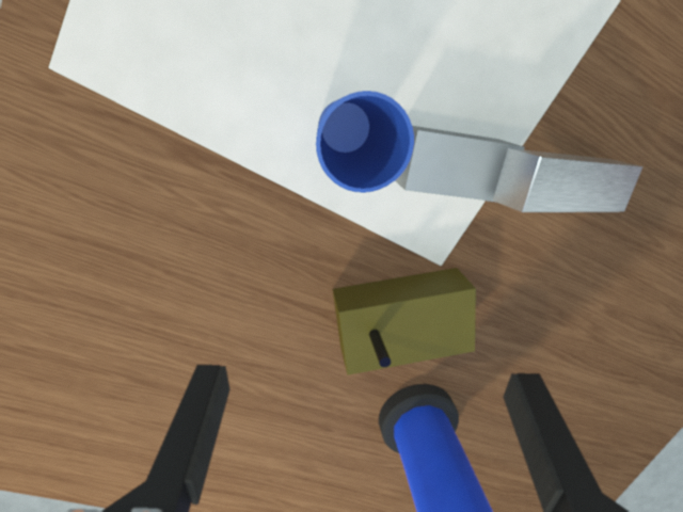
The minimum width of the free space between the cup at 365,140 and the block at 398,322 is 121 millimetres.
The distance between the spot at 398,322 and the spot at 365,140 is 164 millimetres.
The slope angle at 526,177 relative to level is 69°.
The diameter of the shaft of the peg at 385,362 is 10 millimetres.
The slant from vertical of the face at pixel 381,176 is 7°.
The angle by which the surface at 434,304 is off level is 0°.
